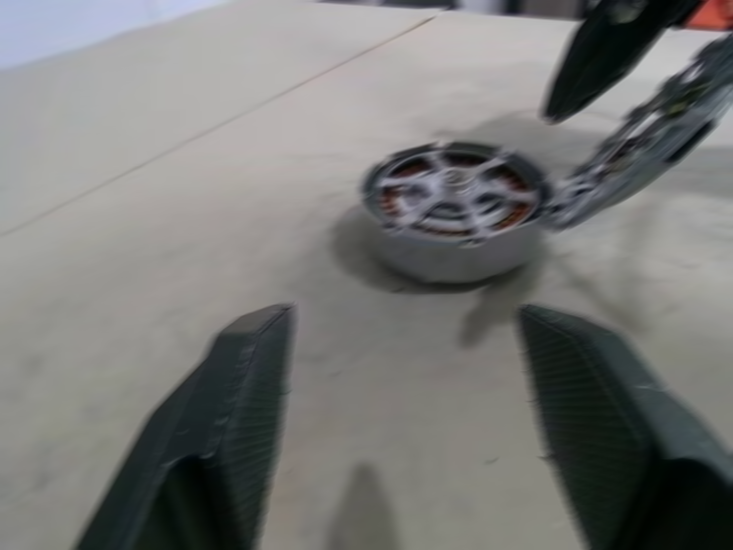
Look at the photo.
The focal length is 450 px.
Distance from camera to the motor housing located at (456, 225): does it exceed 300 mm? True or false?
False
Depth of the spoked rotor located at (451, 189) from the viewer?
It's 217 mm away.
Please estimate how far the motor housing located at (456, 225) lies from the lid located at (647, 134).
Looks like 80 mm.
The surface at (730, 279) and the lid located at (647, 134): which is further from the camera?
I'd go with the surface at (730, 279).
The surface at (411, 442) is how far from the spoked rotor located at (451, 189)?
Roughly 121 mm.
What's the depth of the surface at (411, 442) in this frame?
About 152 mm.
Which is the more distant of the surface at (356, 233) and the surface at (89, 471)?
The surface at (356, 233) is deeper.
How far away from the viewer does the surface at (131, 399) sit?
Depth: 175 mm.
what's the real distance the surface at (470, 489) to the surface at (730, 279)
Best guess: 155 mm.
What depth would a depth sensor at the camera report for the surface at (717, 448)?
57 mm or so.
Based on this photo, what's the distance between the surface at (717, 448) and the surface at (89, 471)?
Best guess: 176 mm.
